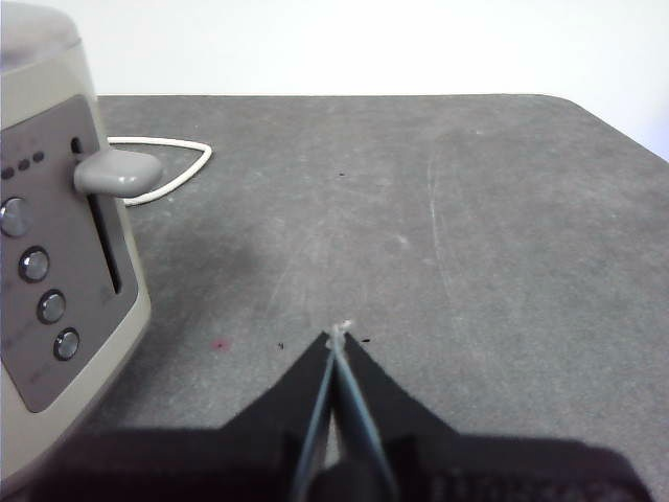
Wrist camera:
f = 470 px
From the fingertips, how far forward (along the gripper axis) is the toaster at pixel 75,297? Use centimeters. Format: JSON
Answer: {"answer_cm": 6.6}
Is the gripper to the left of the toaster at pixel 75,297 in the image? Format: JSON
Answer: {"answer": false}
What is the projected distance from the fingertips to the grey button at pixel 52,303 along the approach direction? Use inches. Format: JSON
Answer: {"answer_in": 2.1}
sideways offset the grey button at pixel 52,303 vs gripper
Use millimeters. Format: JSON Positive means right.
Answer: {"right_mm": -116}
